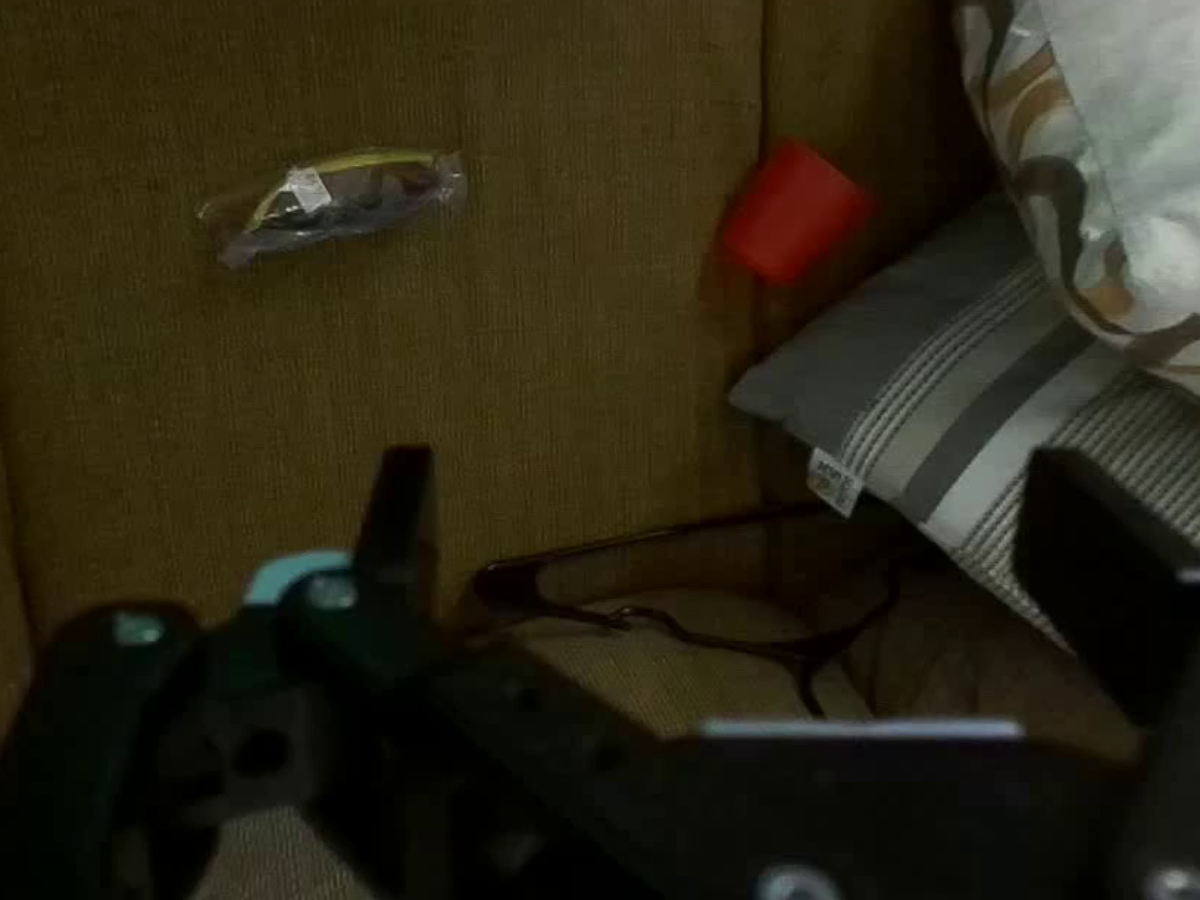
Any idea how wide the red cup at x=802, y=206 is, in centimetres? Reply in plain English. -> The span of the red cup at x=802, y=206 from edge to edge is 8.4 cm.
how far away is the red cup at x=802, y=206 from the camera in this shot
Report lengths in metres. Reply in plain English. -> Seen from the camera, the red cup at x=802, y=206 lies at a depth of 0.712 m.
